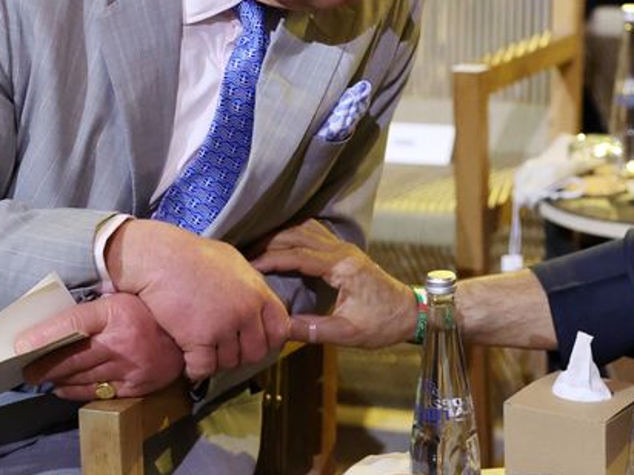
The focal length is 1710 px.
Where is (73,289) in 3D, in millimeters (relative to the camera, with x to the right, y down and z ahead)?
(-274, 58, 1973)

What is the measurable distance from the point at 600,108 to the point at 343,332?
2.38m

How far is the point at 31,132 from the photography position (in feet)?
6.81

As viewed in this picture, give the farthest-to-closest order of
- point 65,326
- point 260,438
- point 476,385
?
point 476,385
point 260,438
point 65,326

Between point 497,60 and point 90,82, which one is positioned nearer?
point 90,82

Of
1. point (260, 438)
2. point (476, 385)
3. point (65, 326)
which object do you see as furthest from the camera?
point (476, 385)

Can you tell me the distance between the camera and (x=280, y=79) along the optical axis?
216 cm

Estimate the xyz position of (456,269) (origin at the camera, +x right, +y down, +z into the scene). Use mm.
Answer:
(273, 64, 3360)

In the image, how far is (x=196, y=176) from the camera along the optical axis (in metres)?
2.17

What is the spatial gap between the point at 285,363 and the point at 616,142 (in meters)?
1.17

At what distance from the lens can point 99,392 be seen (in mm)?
1920

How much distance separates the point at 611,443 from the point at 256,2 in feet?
2.33

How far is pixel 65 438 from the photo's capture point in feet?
6.98

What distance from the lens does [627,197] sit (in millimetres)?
3082

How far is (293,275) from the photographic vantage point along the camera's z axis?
2212mm

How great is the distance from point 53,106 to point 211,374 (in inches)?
14.6

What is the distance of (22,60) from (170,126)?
20 cm

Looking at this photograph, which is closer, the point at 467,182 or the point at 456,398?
the point at 456,398

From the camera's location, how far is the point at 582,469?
1953 mm

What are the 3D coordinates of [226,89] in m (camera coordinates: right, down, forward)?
(-0.11, -0.19, 2.16)

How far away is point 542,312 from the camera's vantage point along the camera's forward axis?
2.15 meters

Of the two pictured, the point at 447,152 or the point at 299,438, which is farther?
the point at 447,152

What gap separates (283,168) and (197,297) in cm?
27
